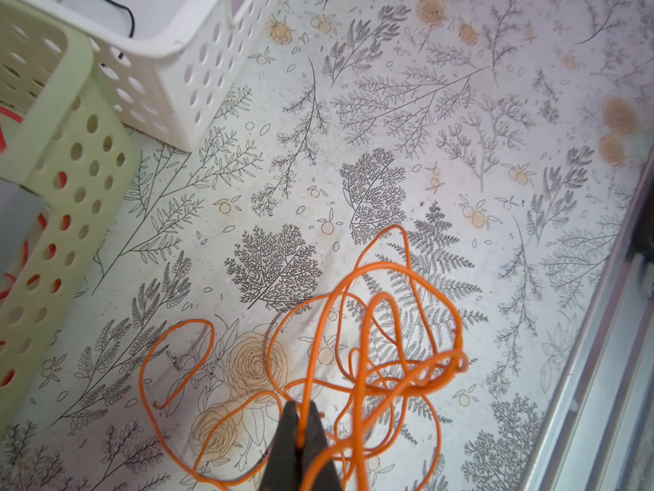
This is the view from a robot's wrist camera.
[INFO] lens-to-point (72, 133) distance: 11.0 cm
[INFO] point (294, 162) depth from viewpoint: 20.3 cm
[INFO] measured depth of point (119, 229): 16.4 cm
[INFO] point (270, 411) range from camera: 16.2 cm
